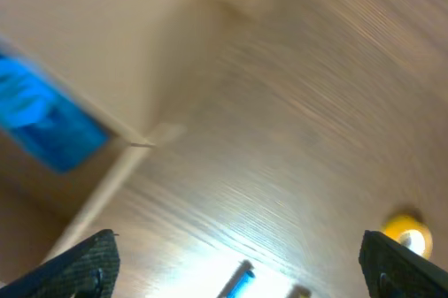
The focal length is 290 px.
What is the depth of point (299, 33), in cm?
28.0
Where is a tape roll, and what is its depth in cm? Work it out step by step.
Position in the image: (405, 229)
Edges: (390, 220), (432, 246)
Size in pixels = sqrt((432 - 390)^2 + (246 - 220)^2) = 49 px
True size: about 5.9 cm
Distance = focal length * true size / size in pixels = 290 * 5.9 / 49 = 34.9 cm
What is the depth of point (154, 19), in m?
0.235
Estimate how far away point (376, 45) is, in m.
0.293
